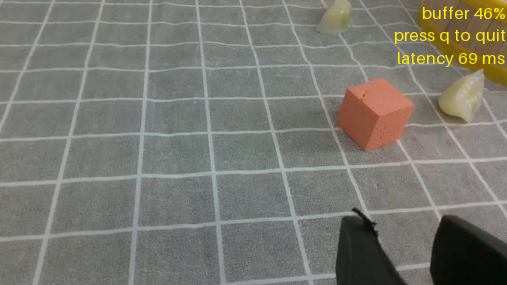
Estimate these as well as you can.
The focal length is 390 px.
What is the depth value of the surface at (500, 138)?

approximately 32.3 cm

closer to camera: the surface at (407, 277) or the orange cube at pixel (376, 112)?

the surface at (407, 277)

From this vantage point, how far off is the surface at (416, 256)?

approximately 23.4 cm

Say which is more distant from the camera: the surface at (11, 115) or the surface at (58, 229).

the surface at (11, 115)

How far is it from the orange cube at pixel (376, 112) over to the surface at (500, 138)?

approximately 12.9 cm

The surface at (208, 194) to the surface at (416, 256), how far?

approximately 13.2 cm

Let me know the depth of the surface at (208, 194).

approximately 25.1 cm

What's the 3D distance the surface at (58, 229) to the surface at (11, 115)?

approximately 11.2 cm

